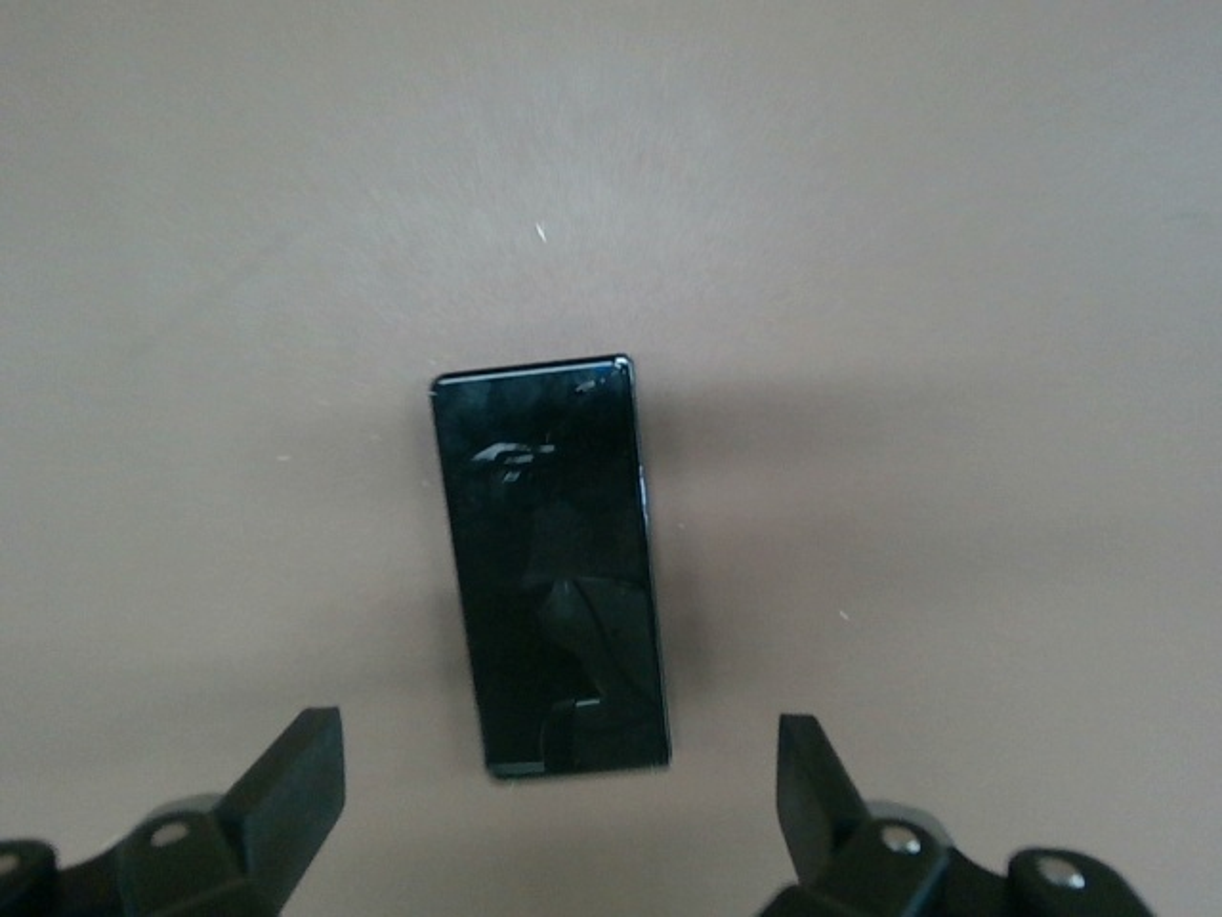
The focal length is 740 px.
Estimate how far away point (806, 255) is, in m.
0.257
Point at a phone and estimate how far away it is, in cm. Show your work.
Location: (537, 440)
Edges: (530, 366), (571, 773)
Size in the image = sqrt((571 - 530)^2 + (773 - 366)^2) = 409 px
Actual size ≈ 15.4 cm
Distance from the camera = focal length * actual size / size in the image = 740 * 15.4 / 409 = 27.9 cm
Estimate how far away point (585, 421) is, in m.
0.255
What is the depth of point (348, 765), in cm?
29.0
